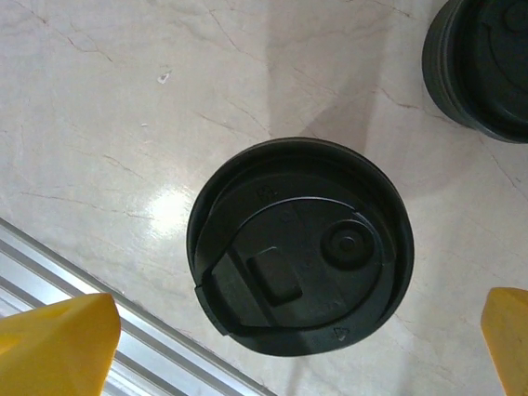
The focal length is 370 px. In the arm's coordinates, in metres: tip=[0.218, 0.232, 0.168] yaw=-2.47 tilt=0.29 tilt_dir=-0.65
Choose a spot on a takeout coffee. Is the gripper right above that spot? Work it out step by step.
Takeout coffee: at (301, 246)
Going straight down, the gripper lands at: (305, 257)
Offset right in the picture ≈ -0.002 m
Offset up in the picture ≈ 0.004 m
Picture right, in the arm's axes = (cos(yaw), sin(yaw)) = (cos(-2.47), sin(-2.47)) = (-0.783, -0.622)
Picture up, in the arm's axes = (-sin(yaw), cos(yaw)) = (0.622, -0.783)
Move = offset right × picture right + offset up × picture up = -0.002 × (-0.783, -0.622) + 0.004 × (0.622, -0.783) = (0.004, -0.002) m
Goal = tip + move = (0.218, 0.232) + (0.004, -0.002) = (0.222, 0.230) m
Length of the move = √(0.004² + (-0.002)²) = 0.004 m
Lined up (within 0.02 m)? 0.004 < 0.02, so yes
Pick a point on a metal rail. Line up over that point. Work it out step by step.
Metal rail: at (57, 266)
Going straight down, the gripper lands at: (305, 257)
Offset right in the picture ≈ -0.203 m
Offset up in the picture ≈ -0.067 m
Picture right, in the arm's axes = (cos(yaw), sin(yaw)) = (cos(-2.47), sin(-2.47)) = (-0.783, -0.622)
Picture up, in the arm's axes = (-sin(yaw), cos(yaw)) = (0.622, -0.783)
Move = offset right × picture right + offset up × picture up = -0.203 × (-0.783, -0.622) + (-0.067) × (0.622, -0.783) = (0.117, 0.179) m
Goal = tip + move = (0.218, 0.232) + (0.117, 0.179) = (0.335, 0.411) m
Length of the move = √(0.117² + 0.179²) = 0.214 m
Lined up before the move (within 0.02 m)? 0.214 ≥ 0.02, so no
